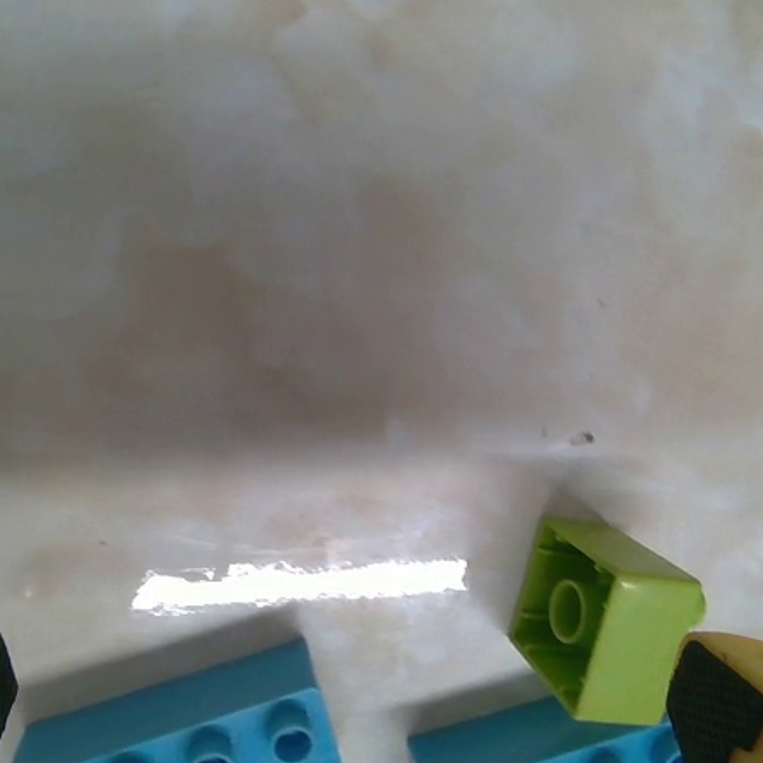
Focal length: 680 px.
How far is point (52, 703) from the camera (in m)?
0.144
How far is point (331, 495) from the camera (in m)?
0.146
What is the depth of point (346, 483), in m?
0.146
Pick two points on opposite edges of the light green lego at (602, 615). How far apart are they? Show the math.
True span ≈ 3.7 cm
Endpoints: (565, 707), (634, 541)
Span in pixels = sqrt((634 - 565)^2 + (707 - 541)^2) = 180 px
